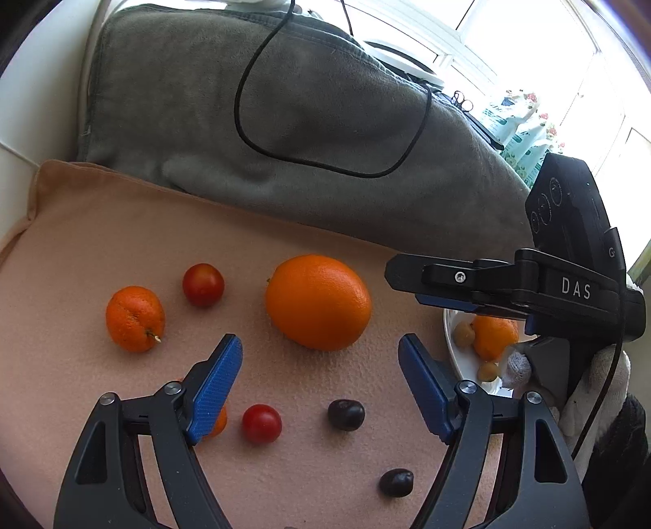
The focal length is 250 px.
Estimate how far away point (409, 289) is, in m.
0.12
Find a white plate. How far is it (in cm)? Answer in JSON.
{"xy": [464, 359], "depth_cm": 23.6}
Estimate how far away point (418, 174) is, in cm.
21.7
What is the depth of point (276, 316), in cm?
16.0
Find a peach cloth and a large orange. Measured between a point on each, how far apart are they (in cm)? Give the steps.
Peach cloth: pixel (125, 230), depth ≈ 16.9 cm
Large orange: pixel (317, 302), depth ≈ 15.3 cm
Offset in the image plane ≈ 17.8 cm
Depth offset = 16.9 − 15.3 = 1.6 cm
Distance = √(offset in the image plane² + depth offset²) = √(17.8² + 1.6²) = 17.9 cm
